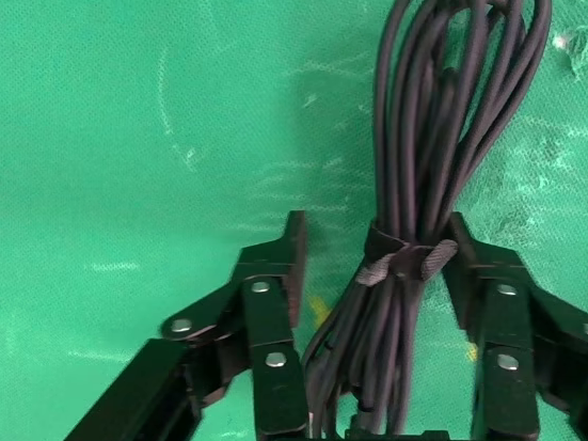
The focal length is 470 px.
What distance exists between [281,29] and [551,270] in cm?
12.7

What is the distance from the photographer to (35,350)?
20.9cm

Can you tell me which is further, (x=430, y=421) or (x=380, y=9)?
(x=430, y=421)

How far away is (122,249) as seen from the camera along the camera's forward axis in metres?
0.187

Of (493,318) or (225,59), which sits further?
(225,59)

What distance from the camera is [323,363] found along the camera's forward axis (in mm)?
161

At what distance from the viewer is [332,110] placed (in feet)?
0.515

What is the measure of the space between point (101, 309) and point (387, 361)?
0.118 m

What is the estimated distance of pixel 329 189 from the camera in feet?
0.542

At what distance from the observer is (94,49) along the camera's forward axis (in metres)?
0.166

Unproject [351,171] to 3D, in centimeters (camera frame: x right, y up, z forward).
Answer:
(2.1, 1.7, 16.2)

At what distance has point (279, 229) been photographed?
17.3 cm

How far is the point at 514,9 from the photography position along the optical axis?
0.120m

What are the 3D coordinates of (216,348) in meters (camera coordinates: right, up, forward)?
(-0.018, -0.030, 0.112)

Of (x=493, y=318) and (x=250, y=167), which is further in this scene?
(x=250, y=167)

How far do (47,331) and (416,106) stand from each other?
17.5 centimetres

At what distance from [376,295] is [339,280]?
2.9cm
